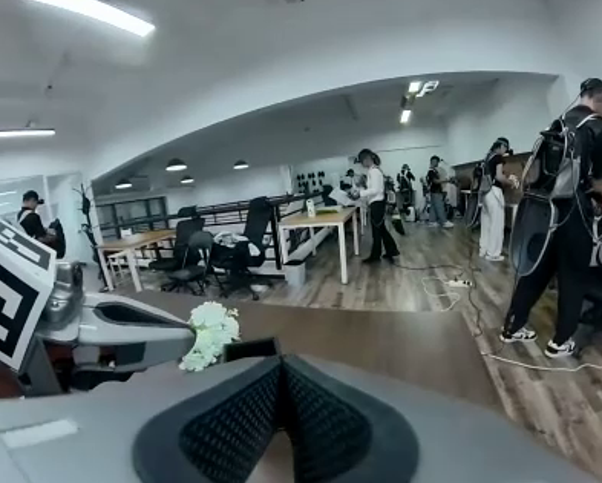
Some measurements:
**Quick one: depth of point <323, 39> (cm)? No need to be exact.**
204 cm

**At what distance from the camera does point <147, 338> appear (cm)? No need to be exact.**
15 cm

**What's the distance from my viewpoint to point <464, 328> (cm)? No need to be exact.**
47 cm

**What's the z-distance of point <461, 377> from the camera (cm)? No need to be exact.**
34 cm

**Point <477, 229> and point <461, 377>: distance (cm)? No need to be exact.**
486 cm

